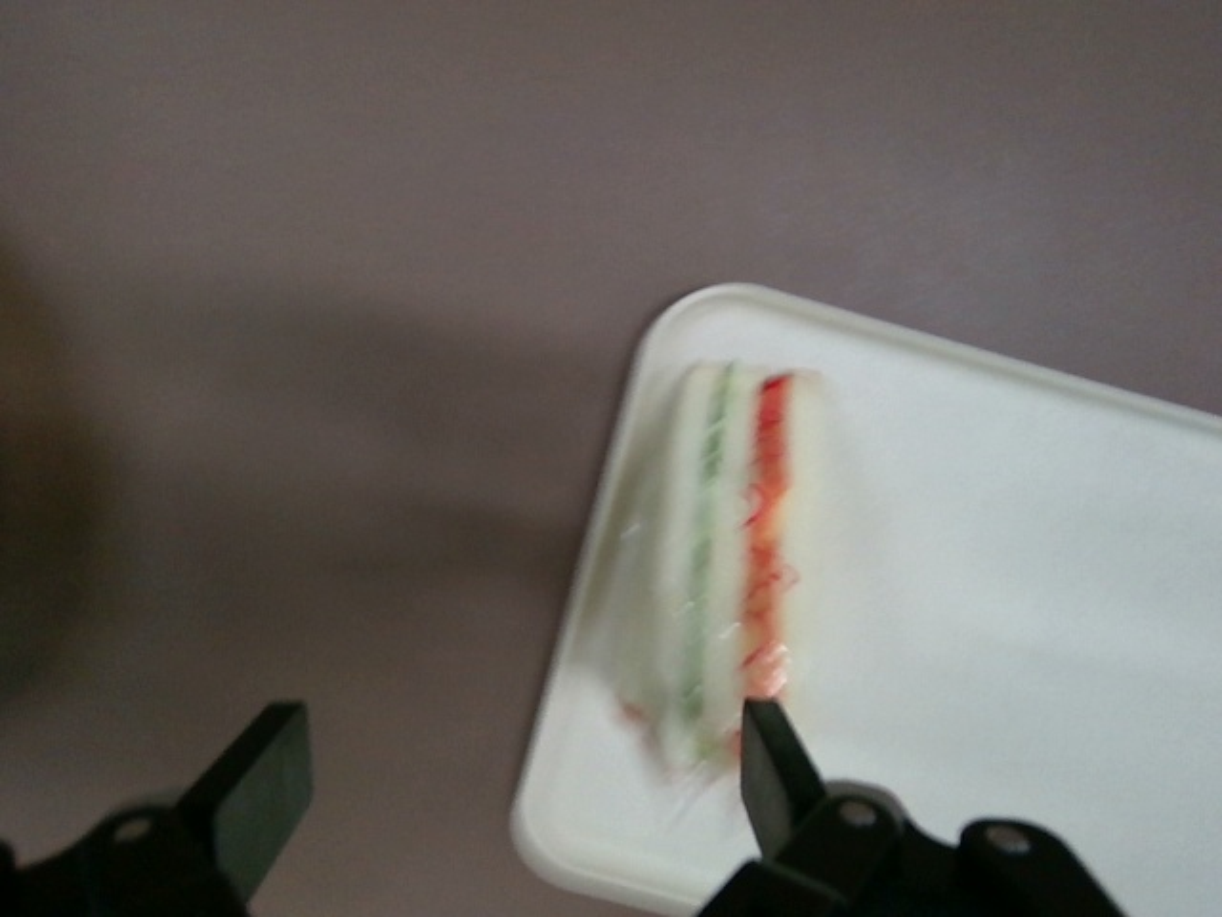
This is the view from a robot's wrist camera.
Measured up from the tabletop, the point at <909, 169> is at 0 millimetres.
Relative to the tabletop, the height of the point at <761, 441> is 41 millimetres.
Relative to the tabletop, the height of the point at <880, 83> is 0 millimetres.
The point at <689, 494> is 52 millimetres above the tabletop.
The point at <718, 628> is 78 millimetres above the tabletop.
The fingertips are 145 millimetres off the tabletop.
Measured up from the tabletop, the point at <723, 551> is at 67 millimetres.
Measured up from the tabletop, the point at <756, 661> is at 82 millimetres.
